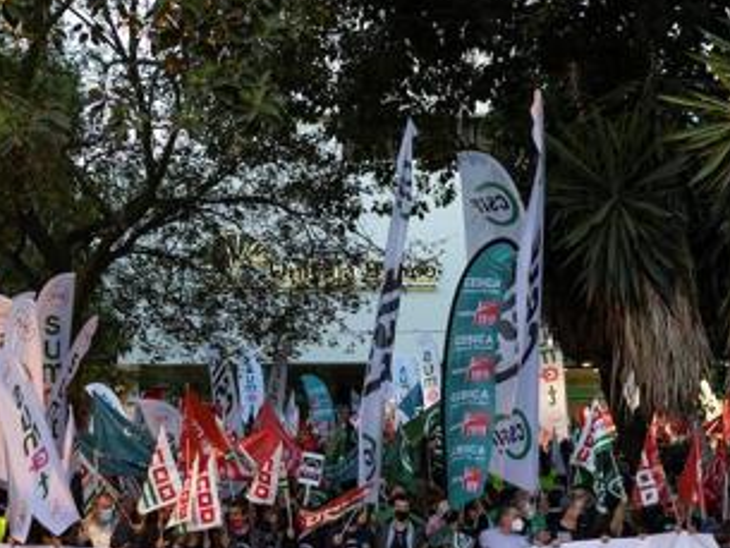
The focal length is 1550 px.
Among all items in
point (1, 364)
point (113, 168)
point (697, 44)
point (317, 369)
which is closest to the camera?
point (1, 364)

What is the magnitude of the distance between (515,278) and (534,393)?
1.05m

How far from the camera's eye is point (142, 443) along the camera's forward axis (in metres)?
18.0

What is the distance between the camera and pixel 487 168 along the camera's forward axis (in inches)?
569

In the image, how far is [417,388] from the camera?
24823 millimetres

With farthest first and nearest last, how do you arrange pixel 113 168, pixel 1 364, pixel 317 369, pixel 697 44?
pixel 317 369 > pixel 113 168 > pixel 697 44 > pixel 1 364

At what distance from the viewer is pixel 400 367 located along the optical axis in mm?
30026

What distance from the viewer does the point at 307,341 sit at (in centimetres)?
2453

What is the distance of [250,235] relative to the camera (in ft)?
76.3

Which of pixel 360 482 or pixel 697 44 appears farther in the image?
pixel 697 44

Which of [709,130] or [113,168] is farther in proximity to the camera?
[113,168]

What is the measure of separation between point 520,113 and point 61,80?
5.80 metres

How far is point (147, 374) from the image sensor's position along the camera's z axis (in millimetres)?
37604

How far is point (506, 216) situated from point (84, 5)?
14.0ft

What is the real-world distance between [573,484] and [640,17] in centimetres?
525

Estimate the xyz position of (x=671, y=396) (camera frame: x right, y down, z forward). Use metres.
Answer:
(2.79, 1.11, 14.22)

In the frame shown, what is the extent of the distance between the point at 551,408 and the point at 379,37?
28.5 ft

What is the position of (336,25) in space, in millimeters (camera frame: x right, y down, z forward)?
(-343, -2946, 18414)

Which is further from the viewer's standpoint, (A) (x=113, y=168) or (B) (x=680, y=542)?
(A) (x=113, y=168)

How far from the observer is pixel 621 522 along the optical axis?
14.1 m

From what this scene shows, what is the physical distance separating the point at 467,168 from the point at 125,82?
4274mm

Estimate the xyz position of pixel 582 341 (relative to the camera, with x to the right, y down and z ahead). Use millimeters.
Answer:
(2208, 682, 15826)

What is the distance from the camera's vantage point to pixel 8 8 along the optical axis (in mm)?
11892
